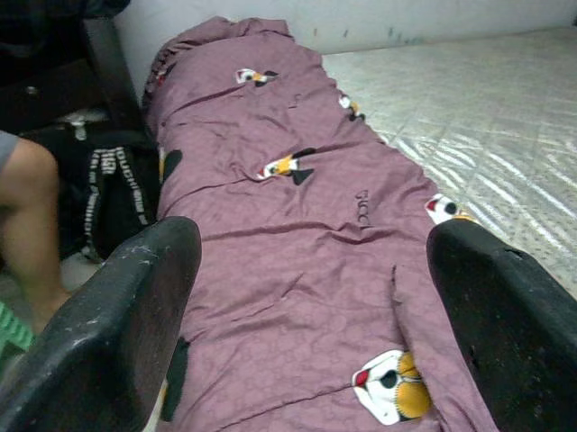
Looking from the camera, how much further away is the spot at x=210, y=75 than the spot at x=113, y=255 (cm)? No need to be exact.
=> 97 centimeters
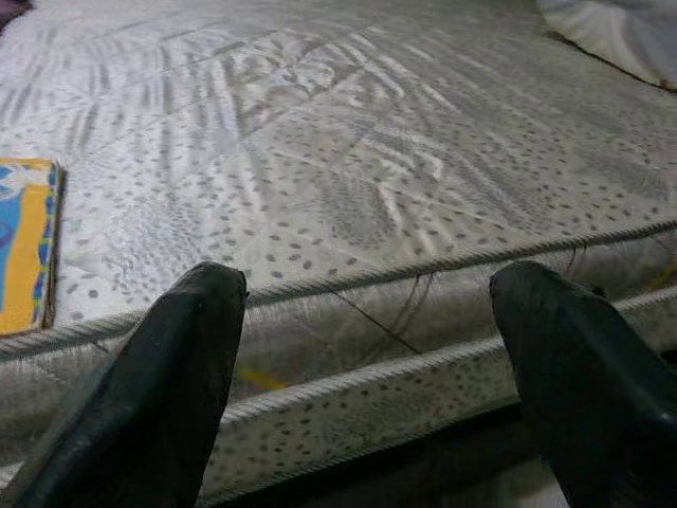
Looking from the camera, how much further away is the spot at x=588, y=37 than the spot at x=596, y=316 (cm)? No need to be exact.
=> 73 centimeters
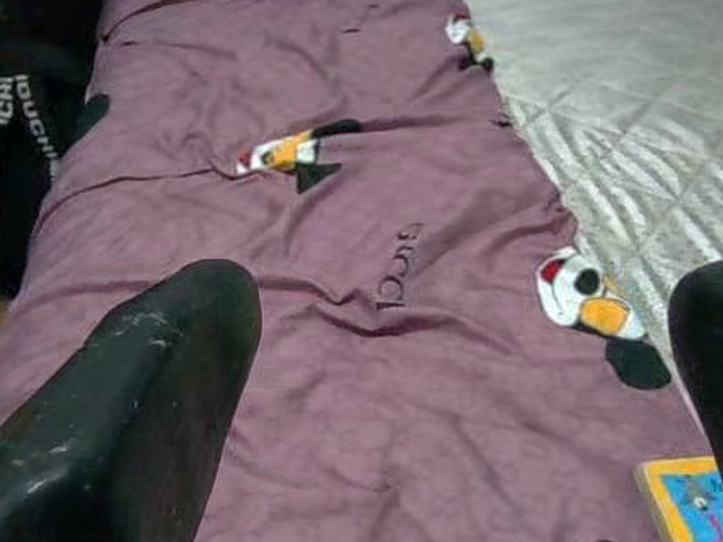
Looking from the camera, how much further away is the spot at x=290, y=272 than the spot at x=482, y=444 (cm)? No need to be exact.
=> 13 centimeters
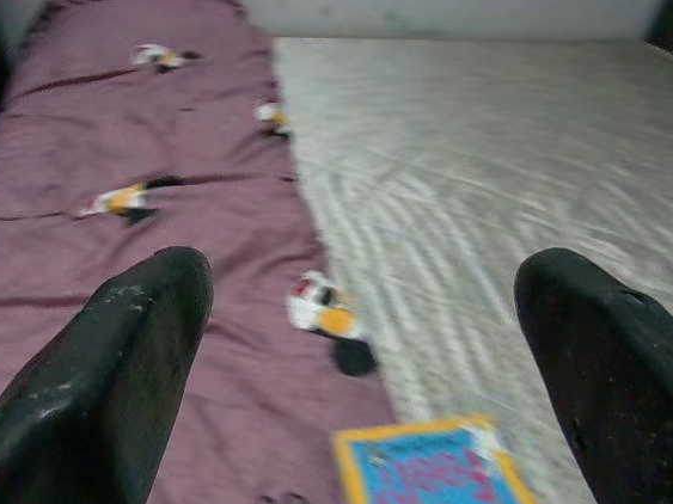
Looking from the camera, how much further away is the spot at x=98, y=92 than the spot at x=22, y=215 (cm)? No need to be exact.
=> 25 centimeters
